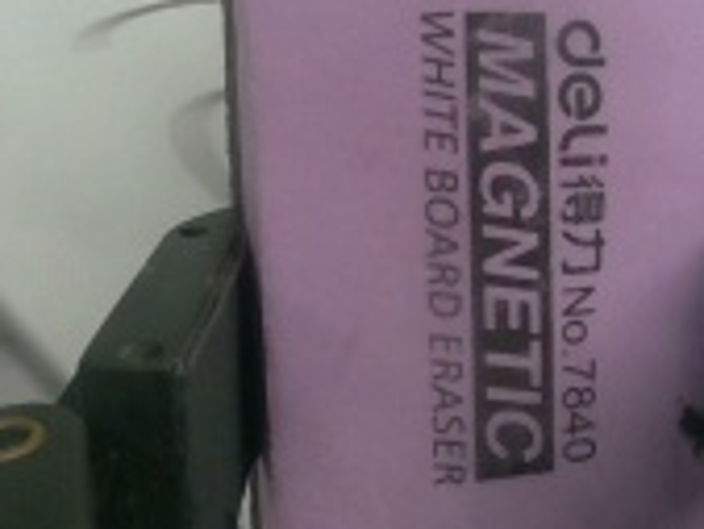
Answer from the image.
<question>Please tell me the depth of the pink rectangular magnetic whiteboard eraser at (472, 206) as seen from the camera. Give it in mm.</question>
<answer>~85 mm</answer>
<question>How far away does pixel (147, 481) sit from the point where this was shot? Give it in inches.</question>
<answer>~2.8 in</answer>
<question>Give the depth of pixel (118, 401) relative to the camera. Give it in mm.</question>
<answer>~69 mm</answer>
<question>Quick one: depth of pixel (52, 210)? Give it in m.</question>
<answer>~0.160 m</answer>
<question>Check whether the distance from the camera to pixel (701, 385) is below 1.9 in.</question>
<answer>No</answer>
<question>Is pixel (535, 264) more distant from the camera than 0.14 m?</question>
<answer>No</answer>
